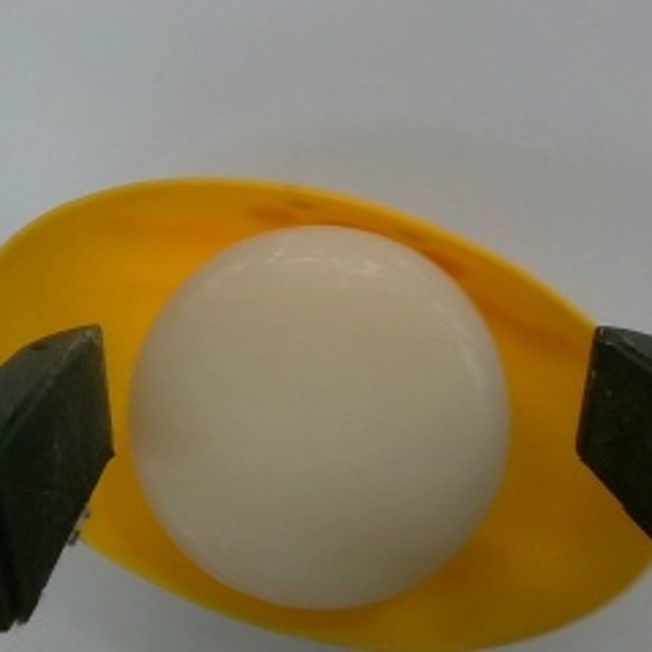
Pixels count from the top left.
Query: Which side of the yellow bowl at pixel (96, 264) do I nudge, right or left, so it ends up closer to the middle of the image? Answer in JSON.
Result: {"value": "left"}
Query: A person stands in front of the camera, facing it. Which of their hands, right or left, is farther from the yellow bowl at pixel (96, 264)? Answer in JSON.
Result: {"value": "left"}
